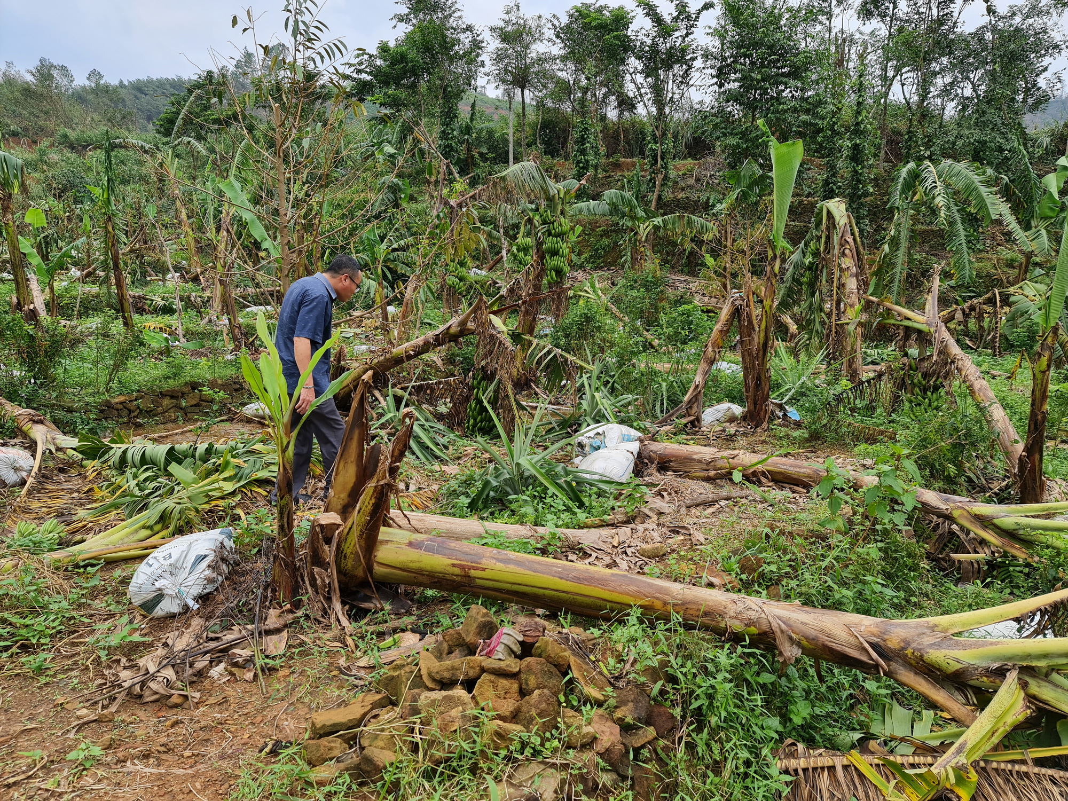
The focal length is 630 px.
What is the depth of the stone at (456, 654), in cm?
241.8
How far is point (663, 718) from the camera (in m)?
2.195
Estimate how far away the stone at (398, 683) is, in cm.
228.5
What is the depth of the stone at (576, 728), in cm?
204.9
